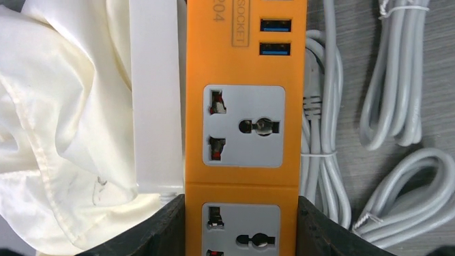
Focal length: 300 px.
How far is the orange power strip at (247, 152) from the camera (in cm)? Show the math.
True size ≈ 4.7 cm
Opposite edges: (185, 151), (298, 153)
Size in the image = √((298 − 185)² + (153 − 151)²) = 113 px
Depth = focal length × true size ÷ size in the image = 300 × 4.7 ÷ 113 = 12.5 cm
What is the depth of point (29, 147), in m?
0.27
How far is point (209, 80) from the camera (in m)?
0.12
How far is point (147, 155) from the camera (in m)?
0.20
